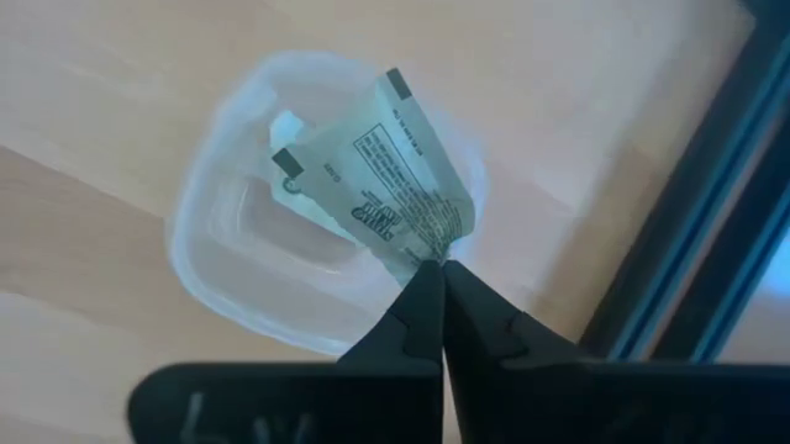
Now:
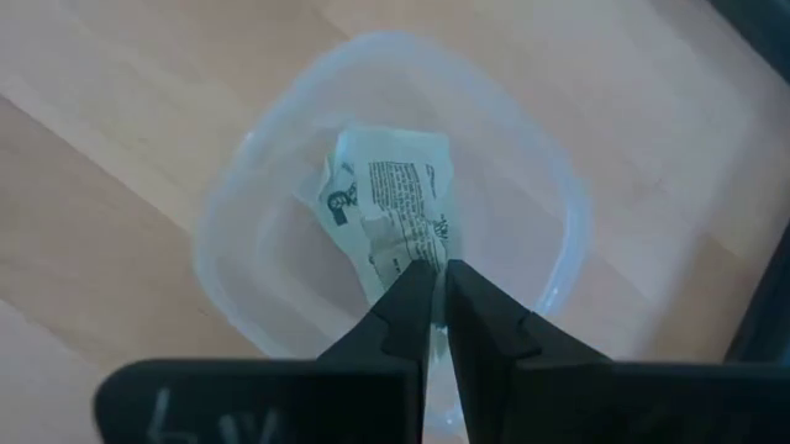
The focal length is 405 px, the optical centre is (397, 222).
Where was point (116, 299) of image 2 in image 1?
[112, 281]
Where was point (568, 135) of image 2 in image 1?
[496, 67]
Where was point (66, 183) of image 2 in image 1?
[34, 192]
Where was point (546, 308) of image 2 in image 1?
[479, 231]
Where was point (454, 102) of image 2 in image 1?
[382, 53]
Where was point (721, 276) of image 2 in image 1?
[636, 180]
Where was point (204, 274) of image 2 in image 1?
[180, 250]
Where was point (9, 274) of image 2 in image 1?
[15, 276]
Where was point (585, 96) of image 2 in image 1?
[512, 24]
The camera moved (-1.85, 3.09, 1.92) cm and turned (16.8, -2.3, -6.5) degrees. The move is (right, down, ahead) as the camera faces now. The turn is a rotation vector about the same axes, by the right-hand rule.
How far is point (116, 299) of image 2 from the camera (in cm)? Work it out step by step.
Same point in image 1: (112, 281)
Lens distortion: small
With the camera's turn undone = (112, 281) rotated by (-16.8, 2.3, 6.5) degrees = (103, 373)
Shift in y = 373 − 299 = 74 px
Pixels from centre = 373 − 222 = 151 px
Depth = (focal length × move down − pixels from centre × move ahead) ÷ shift = (405 × 3.09 − 151 × 1.92) ÷ 74 = (1251.45 − 289.92) ÷ 74 = 961.53 ÷ 74 = 13.0 cm
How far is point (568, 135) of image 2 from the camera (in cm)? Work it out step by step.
Same point in image 1: (496, 67)
Lens distortion: small
With the camera's turn undone = (496, 67) rotated by (-16.8, 2.3, 6.5) degrees = (517, 204)
Shift in y = 204 − 135 = 69 px
Pixels from centre = 204 − 222 = -18 px
Depth = (focal length × move down − pixels from centre × move ahead) ÷ shift = (405 × 3.09 − (-18) × 1.92) ÷ 69 = (1251.45 − (-34.56)) ÷ 69 = 1286.01 ÷ 69 = 18.6 cm
